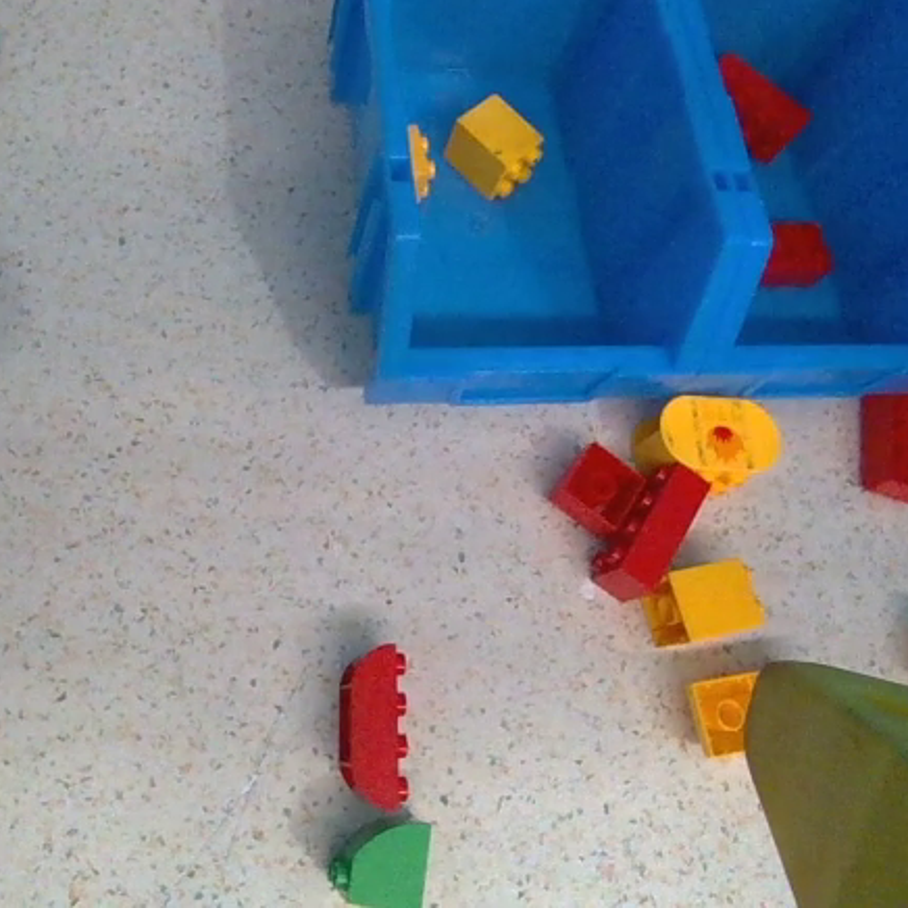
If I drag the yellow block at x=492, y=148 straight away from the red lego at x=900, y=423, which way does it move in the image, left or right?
Left.

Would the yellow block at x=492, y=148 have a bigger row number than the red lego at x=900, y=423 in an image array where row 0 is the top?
No.

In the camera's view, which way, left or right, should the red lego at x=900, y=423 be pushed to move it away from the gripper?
Right.

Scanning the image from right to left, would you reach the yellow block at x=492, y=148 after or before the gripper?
Before.

